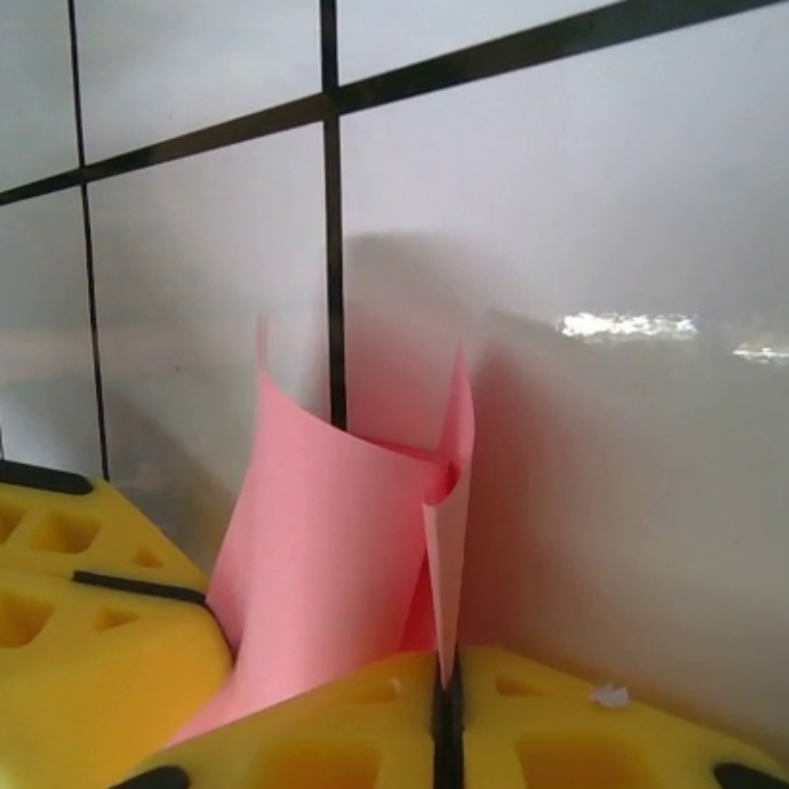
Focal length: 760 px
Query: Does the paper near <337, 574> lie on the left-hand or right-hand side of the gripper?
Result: Left.
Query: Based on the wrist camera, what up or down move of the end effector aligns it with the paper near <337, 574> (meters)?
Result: Up: 0.010 m.
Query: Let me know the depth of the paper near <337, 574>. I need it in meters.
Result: 0.097 m.
